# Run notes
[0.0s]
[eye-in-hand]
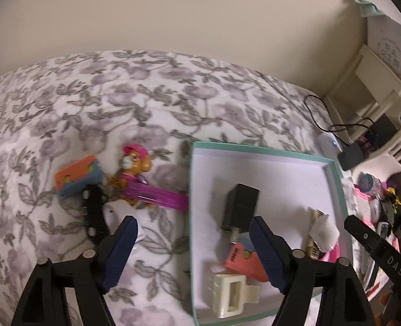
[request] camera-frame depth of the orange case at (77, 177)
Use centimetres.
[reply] Its depth is about 18.3cm.
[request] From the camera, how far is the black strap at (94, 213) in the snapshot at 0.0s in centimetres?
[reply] Its depth is about 16.3cm.
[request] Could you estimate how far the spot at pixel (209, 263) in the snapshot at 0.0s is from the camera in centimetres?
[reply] The camera is 18.5cm from the spot at pixel (209, 263) in the snapshot at 0.0s.
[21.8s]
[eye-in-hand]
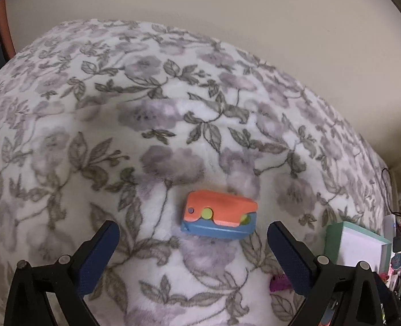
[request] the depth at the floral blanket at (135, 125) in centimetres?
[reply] Looks like 18.9cm.
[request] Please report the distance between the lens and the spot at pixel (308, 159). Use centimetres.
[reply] That's 22.9cm.
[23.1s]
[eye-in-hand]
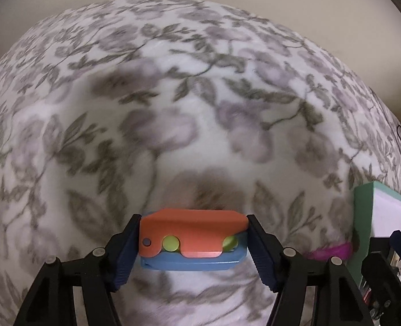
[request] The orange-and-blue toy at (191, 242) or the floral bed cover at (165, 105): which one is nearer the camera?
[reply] It's the orange-and-blue toy.
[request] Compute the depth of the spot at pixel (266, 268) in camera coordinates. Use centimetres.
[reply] Estimated at 7.2cm.
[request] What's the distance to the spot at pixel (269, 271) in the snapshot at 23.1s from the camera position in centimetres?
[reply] It's about 6.8cm away.
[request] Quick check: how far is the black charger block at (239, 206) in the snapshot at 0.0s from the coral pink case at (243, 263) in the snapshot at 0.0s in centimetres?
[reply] It comes to 6.8cm.
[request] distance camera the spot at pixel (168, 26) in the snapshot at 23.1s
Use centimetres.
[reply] Maybe 19.4cm.
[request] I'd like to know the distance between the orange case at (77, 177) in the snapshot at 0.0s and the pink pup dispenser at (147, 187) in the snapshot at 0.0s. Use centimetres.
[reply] Around 9.7cm, point to point.
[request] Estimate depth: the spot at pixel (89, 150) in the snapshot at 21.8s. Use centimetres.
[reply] Depth: 16.5cm.
